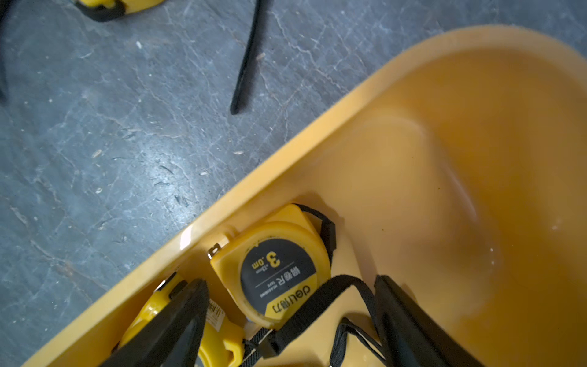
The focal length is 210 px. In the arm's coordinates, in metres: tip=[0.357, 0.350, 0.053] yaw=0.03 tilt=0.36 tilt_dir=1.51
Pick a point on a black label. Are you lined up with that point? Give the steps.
Black label: pixel (276, 270)
Going straight down, the gripper lands at: (290, 284)
Error right in the image ≈ -0.007 m
Error up in the image ≈ 0.006 m
Image right, in the arm's axes = (cos(yaw), sin(yaw)) = (cos(0.03), sin(0.03)) = (1.000, 0.030)
Image up, in the arm's axes = (-sin(yaw), cos(yaw)) = (-0.030, 1.000)
Move = error right × image right + error up × image up = -0.007 × (1.000, 0.030) + 0.006 × (-0.030, 1.000) = (-0.007, 0.006) m
Target = tip + move = (0.357, 0.350) + (-0.007, 0.006) = (0.350, 0.356) m
Distance to move = √((-0.007)² + 0.006²) = 0.009 m
Lined up (within 0.02 m)? 0.009 < 0.02, so yes
